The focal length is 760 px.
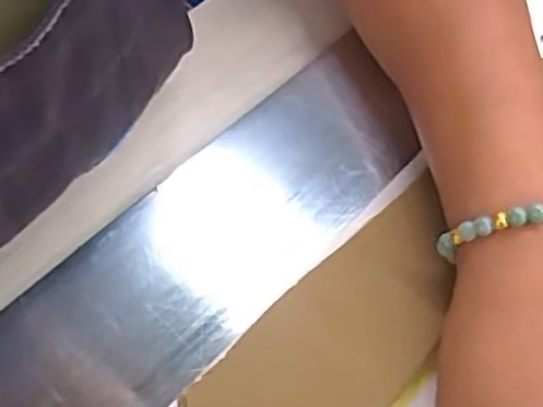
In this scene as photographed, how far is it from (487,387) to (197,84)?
0.21m

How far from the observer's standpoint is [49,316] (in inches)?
12.22

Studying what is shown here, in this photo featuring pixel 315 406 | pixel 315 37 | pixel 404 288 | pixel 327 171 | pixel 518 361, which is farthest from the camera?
pixel 315 37

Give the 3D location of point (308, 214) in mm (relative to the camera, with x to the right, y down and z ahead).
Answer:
(17, 5, 350)

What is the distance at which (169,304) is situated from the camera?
0.32 m

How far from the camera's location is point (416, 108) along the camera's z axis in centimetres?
34.1

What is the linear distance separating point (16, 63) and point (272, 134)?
0.16 metres

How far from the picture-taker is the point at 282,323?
32.1 cm

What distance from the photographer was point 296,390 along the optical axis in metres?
0.30

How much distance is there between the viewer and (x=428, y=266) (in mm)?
328

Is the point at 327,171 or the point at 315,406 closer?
the point at 315,406

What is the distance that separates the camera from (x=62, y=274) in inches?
12.62

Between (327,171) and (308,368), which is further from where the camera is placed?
(327,171)

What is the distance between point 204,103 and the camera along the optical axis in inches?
15.05

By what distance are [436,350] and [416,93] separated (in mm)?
113

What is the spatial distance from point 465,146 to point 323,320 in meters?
0.09

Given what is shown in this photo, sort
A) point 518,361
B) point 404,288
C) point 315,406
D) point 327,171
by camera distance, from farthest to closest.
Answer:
point 327,171, point 404,288, point 315,406, point 518,361

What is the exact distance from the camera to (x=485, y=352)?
0.28 metres

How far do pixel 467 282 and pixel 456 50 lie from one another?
0.10m

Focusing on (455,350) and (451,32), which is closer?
(455,350)

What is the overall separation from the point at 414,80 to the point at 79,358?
7.34 inches

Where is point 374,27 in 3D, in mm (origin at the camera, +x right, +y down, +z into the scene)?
(49, -84, 368)

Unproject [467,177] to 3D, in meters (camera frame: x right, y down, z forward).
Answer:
(0.078, -0.010, 0.304)
